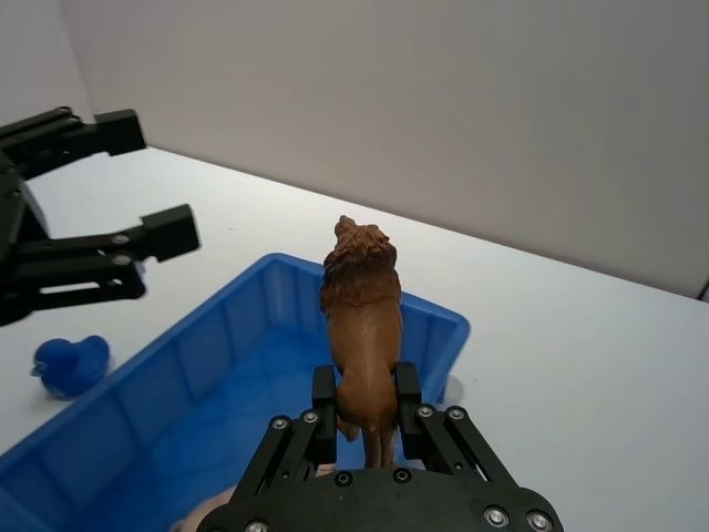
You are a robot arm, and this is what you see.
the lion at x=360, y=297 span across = 2.8 cm
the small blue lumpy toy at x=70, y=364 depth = 31.6 cm
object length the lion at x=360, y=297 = 7.9 cm
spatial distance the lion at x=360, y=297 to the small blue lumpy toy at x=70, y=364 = 26.2 cm
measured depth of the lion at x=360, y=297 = 17.1 cm
